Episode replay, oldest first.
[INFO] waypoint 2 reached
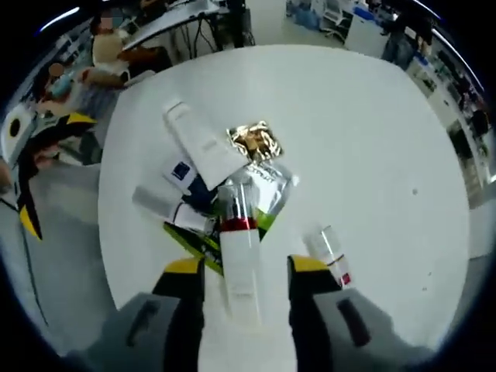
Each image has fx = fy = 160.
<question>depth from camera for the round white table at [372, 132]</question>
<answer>0.224 meters</answer>
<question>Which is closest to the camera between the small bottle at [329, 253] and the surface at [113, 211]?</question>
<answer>the small bottle at [329, 253]</answer>
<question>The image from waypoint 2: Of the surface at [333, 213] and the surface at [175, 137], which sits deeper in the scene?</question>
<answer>the surface at [175, 137]</answer>
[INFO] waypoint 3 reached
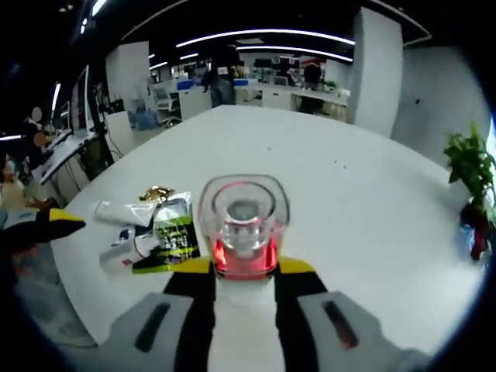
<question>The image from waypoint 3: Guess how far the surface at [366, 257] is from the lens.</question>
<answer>0.190 meters</answer>
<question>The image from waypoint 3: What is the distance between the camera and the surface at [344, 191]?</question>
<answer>0.316 meters</answer>
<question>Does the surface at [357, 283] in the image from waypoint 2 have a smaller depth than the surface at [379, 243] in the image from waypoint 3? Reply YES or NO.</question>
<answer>YES</answer>
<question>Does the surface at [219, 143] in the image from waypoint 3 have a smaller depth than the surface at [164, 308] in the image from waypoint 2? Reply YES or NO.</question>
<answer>NO</answer>
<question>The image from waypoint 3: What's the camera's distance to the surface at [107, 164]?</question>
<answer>0.537 meters</answer>
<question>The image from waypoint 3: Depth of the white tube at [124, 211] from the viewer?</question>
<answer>0.239 meters</answer>
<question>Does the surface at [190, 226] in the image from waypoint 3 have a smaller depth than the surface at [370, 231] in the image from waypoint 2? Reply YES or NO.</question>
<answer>NO</answer>
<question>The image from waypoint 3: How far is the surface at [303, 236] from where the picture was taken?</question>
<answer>0.235 meters</answer>
